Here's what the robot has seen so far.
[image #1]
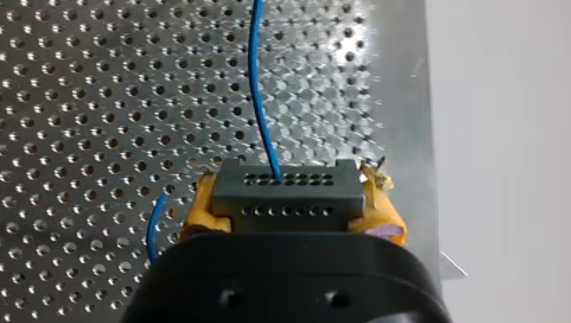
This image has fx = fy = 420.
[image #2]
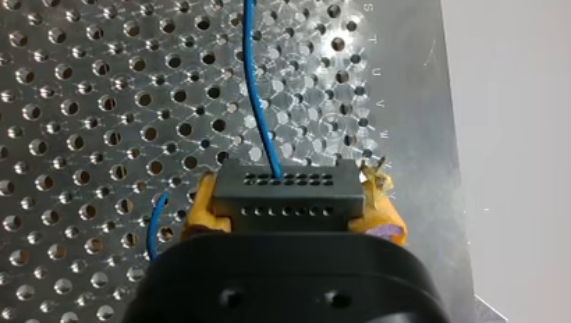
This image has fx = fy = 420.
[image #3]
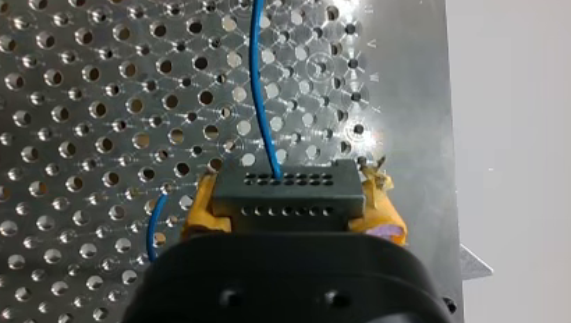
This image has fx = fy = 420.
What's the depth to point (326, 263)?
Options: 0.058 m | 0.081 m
0.081 m
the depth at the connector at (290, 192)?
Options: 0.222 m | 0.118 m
0.118 m
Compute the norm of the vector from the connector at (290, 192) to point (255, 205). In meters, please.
0.011 m.
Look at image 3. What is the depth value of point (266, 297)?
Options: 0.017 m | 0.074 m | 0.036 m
0.074 m
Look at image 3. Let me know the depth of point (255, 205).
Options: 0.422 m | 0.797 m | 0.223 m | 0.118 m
0.118 m
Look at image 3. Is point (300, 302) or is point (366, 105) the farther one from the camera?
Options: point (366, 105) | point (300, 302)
point (366, 105)
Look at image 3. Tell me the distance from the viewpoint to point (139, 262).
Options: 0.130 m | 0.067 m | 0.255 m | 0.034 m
0.255 m
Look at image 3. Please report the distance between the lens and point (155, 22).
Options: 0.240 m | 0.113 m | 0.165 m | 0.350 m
0.240 m
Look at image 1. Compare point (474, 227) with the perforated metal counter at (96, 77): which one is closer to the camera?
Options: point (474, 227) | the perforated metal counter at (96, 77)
the perforated metal counter at (96, 77)
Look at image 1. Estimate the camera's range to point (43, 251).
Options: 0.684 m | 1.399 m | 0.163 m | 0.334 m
0.334 m
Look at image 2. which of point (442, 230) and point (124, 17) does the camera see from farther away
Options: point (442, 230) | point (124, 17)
point (442, 230)
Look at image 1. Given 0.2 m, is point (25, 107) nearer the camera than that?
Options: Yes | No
No
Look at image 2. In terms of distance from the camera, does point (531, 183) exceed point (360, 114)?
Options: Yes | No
Yes
